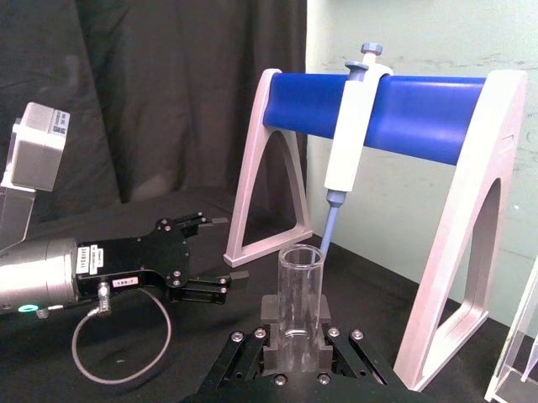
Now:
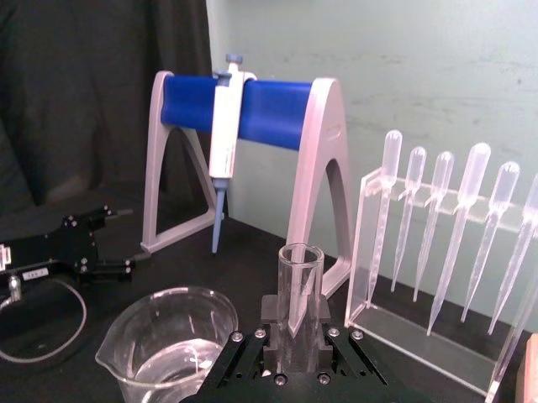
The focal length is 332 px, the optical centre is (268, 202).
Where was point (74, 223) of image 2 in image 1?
[167, 228]
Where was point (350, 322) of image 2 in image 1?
[493, 395]
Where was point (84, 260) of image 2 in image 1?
[177, 273]
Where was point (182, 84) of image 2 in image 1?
[294, 81]
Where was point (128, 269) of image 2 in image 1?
[223, 289]
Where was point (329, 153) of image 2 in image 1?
[496, 169]
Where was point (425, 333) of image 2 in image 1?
out of view
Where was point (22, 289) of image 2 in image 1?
[110, 297]
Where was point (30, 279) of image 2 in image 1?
[119, 287]
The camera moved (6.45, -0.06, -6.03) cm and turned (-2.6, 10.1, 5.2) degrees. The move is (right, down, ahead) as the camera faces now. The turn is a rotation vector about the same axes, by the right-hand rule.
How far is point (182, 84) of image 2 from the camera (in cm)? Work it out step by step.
Match in image 1: (294, 81)
Lens distortion: small
Corrected for the turn = (294, 81) rotated by (2.6, -10.1, -5.2) degrees = (223, 64)
Parallax in x = 223 - 182 = 41 px
Pixels from centre = 223 - 268 = -45 px
Depth = (focal length × move right - pixels from centre × move ahead) / parallax = (332 × 6.45 - (-45) × (-6.03)) / 41 = (2141.4 - 271.35) / 41 = 1870.05 / 41 = 45.6 cm
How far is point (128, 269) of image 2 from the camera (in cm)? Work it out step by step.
Match in image 1: (223, 289)
Lens distortion: small
Corrected for the turn = (223, 289) rotated by (2.6, -10.1, -5.2) degrees = (170, 283)
Parallax in x = 170 - 128 = 42 px
Pixels from centre = 170 - 268 = -98 px
Depth = (focal length × move right - pixels from centre × move ahead) / parallax = (332 × 6.45 - (-98) × (-6.03)) / 42 = (2141.4 - 590.94) / 42 = 1550.46 / 42 = 36.9 cm
